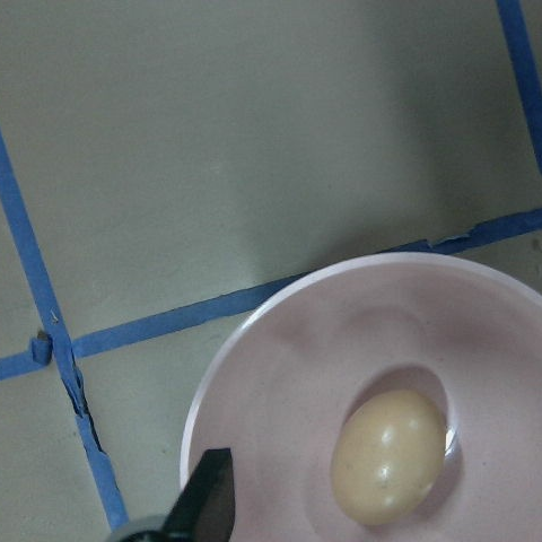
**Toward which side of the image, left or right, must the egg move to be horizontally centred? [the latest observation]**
Left

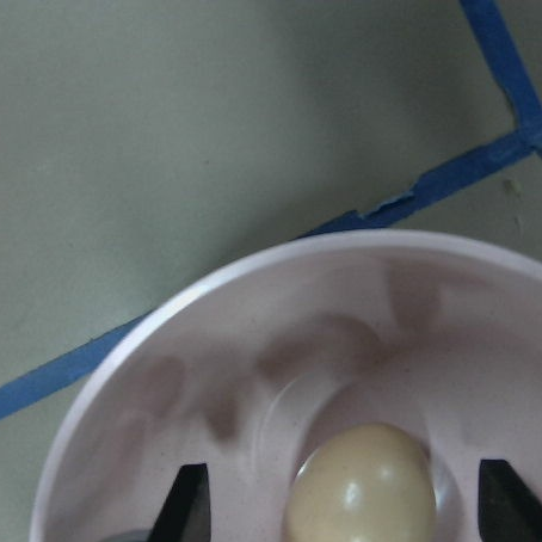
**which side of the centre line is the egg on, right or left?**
Right

